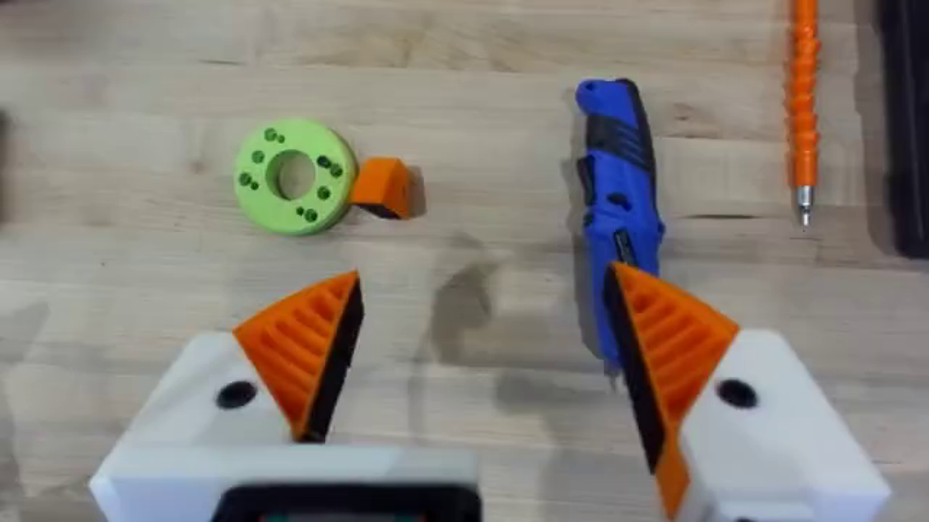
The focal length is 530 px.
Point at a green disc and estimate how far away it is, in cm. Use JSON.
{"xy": [298, 216], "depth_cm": 39.4}
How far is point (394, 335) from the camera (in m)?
0.406
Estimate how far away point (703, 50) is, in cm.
40.5
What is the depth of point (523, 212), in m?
0.406
